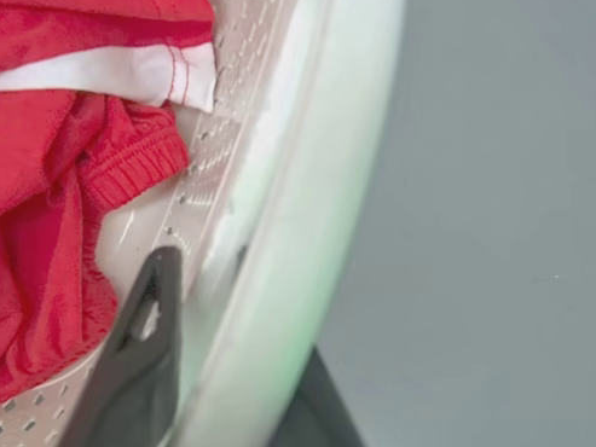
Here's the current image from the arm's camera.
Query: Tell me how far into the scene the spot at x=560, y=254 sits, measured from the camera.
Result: 14.7in.
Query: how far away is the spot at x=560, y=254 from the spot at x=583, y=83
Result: 3.9in.
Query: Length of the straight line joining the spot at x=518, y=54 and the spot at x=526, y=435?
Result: 8.7in.
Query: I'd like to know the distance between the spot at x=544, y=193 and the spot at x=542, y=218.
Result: 0.6in.
